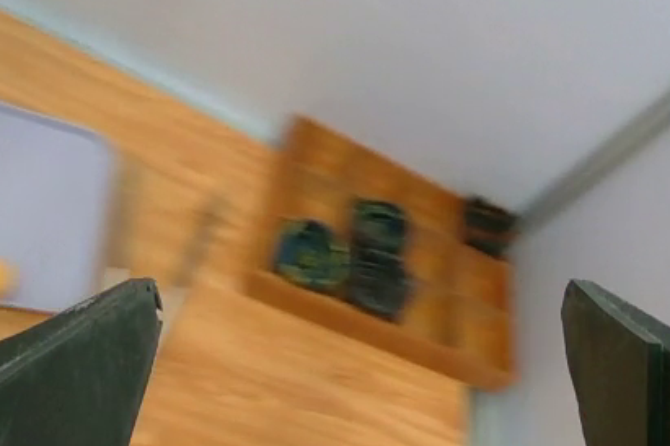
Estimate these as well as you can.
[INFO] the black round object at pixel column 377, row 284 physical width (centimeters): 7.4
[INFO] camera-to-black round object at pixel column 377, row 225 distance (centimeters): 83.4
